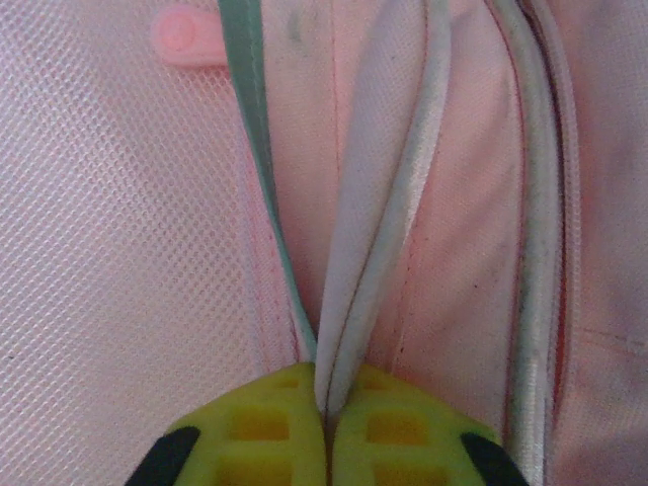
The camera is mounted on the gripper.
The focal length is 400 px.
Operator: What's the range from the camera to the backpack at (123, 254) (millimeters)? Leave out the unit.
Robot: 94
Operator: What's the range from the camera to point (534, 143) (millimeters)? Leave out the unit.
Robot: 101
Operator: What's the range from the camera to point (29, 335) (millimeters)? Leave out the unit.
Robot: 90
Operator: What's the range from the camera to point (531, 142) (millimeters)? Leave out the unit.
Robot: 102
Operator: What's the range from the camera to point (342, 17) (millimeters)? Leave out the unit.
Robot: 98
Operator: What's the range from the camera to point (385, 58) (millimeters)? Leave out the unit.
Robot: 90
